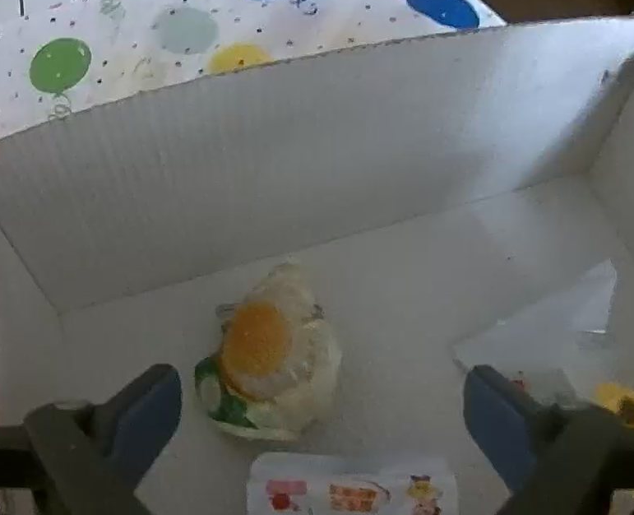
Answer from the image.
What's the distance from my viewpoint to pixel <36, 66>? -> Around 330mm
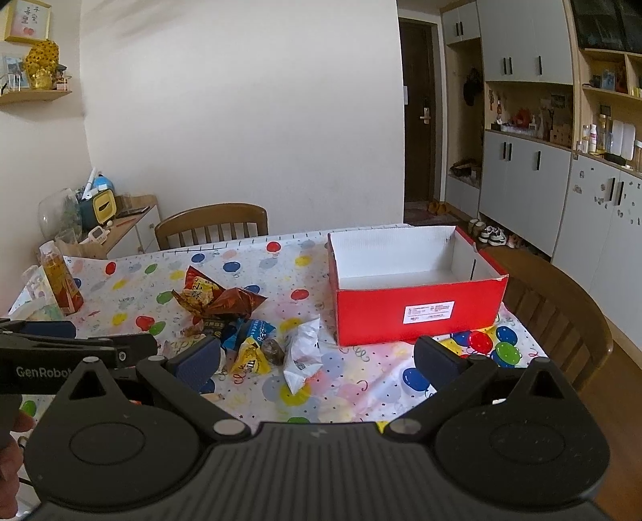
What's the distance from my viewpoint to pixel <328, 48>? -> Around 1133mm
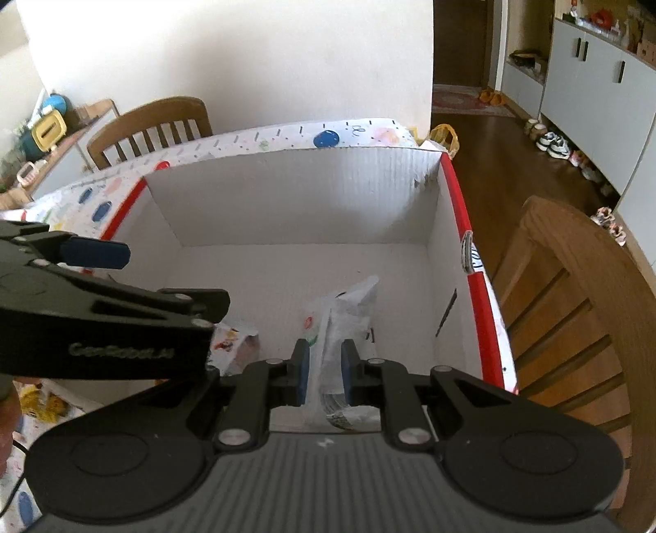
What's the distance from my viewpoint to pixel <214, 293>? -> Around 144mm
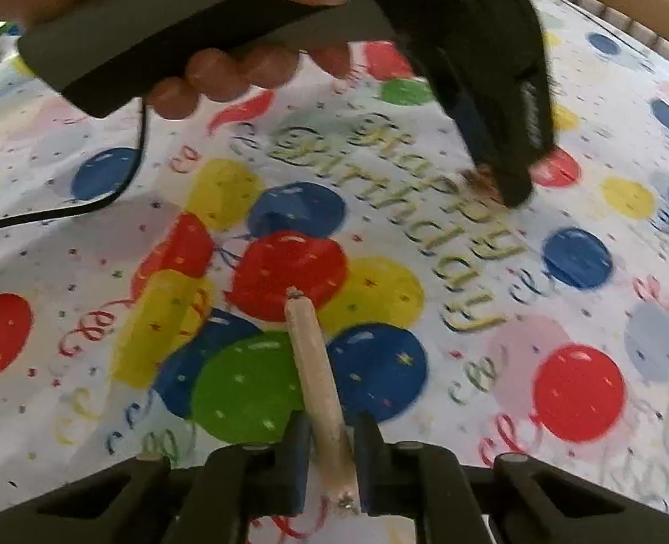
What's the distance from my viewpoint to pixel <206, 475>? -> Around 76mm
